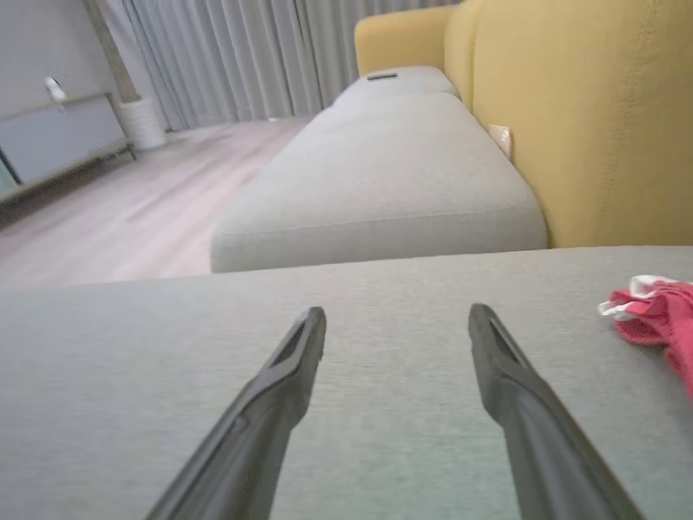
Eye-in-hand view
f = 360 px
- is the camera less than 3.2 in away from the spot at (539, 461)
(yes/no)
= Yes.
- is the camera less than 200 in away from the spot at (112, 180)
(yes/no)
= Yes.
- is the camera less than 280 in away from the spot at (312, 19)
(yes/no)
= Yes.
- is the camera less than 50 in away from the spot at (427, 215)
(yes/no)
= Yes.
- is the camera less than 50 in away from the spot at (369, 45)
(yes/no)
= No.
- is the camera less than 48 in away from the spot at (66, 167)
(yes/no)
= No.
